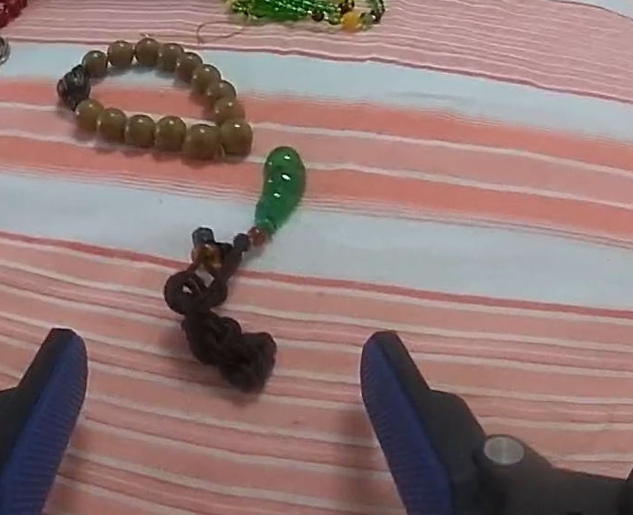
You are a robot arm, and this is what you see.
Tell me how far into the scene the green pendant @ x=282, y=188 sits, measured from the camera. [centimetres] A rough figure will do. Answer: That's 17 centimetres.
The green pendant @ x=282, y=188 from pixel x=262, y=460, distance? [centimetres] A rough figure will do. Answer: About 8 centimetres apart.
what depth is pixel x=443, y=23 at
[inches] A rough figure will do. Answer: It's 9 inches away.
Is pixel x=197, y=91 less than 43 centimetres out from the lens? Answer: yes
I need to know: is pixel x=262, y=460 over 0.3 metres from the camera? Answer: no
